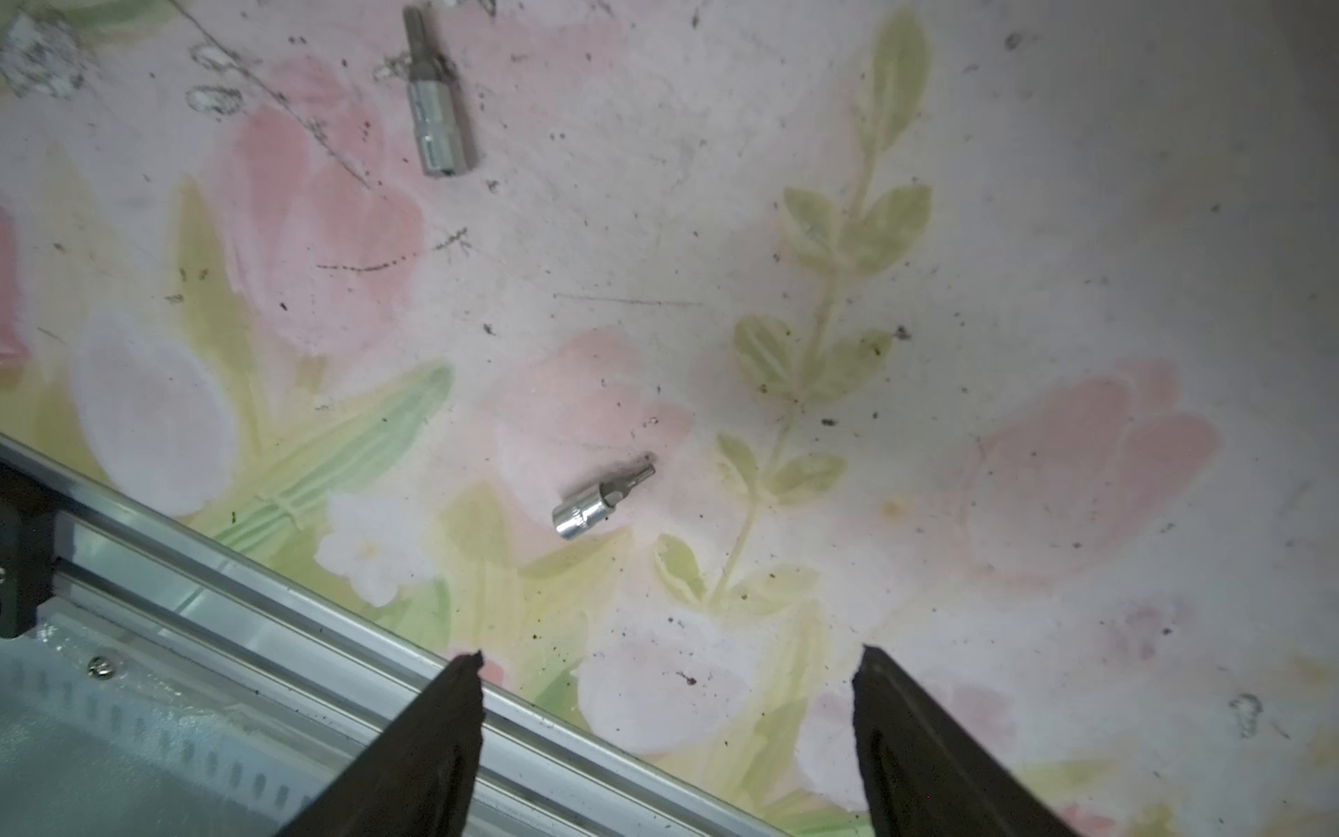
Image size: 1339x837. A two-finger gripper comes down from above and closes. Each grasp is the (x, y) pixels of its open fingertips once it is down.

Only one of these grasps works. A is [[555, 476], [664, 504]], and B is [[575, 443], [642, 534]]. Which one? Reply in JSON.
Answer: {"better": "B", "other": "slips"}

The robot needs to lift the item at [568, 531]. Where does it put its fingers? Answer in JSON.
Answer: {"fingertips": [[573, 447], [635, 533]]}

